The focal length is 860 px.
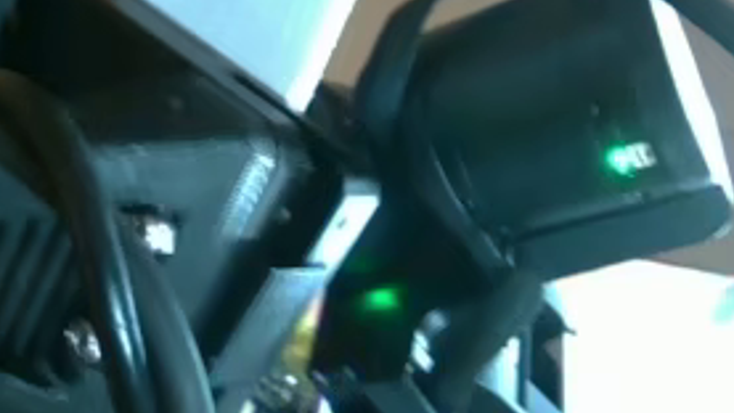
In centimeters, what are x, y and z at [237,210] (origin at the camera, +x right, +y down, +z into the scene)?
(-2.1, 0.1, 13.6)

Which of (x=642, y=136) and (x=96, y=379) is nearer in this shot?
(x=96, y=379)

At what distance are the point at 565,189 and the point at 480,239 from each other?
1.02 inches

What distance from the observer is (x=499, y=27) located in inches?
8.14

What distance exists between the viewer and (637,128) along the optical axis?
0.197 metres

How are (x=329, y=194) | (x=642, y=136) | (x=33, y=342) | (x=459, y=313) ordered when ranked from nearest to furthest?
(x=33, y=342)
(x=329, y=194)
(x=642, y=136)
(x=459, y=313)

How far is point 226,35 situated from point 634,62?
8.7 centimetres

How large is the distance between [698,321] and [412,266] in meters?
2.107

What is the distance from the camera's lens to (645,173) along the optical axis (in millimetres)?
202

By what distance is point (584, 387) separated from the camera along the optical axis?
30.4 cm

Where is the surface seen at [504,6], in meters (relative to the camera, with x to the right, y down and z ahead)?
(0.031, -0.047, 0.210)

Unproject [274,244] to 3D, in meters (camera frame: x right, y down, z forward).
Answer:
(-0.016, 0.007, 0.149)

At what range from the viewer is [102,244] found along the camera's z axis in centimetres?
8.0

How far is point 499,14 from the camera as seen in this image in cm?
20.9

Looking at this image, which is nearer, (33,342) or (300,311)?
(33,342)

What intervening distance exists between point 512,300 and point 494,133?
0.166 ft

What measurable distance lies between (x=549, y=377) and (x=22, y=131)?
23.0cm

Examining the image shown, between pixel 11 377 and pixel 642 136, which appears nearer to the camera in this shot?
pixel 11 377

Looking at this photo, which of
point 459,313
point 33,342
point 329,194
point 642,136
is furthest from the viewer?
point 459,313

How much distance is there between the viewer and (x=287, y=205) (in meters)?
0.147

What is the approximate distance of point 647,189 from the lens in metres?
0.204

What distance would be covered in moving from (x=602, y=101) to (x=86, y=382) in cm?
12.5

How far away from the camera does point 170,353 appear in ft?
0.259
